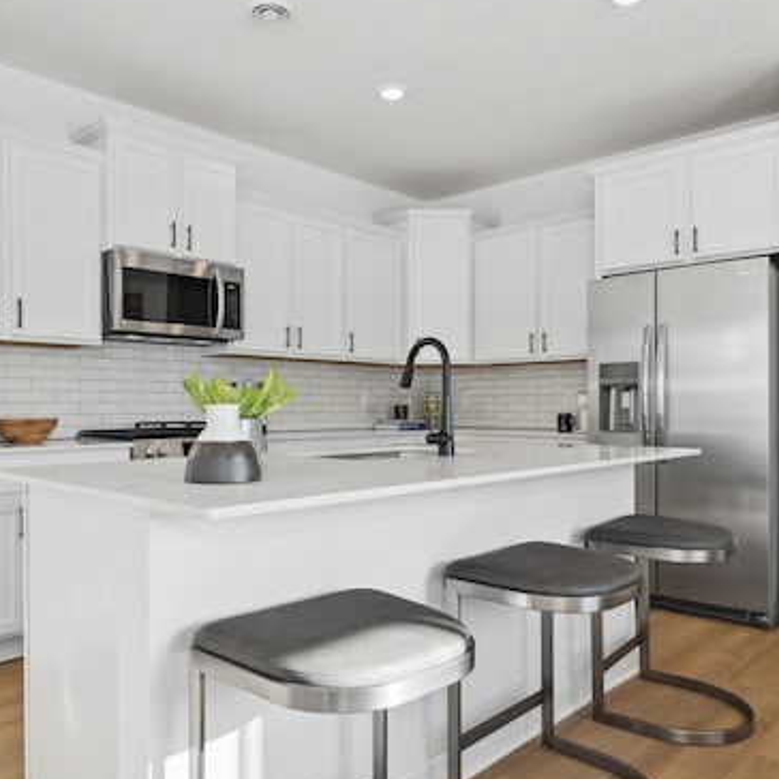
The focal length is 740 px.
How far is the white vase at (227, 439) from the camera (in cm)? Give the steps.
Endpoints: (223, 403), (223, 484)
Actual span ≈ 18.5 cm
Span in pixels = 484 - 403 = 81 px
Depth = focal length · actual span / span in pixels = 740 · 18.5 / 81 = 169.0 cm
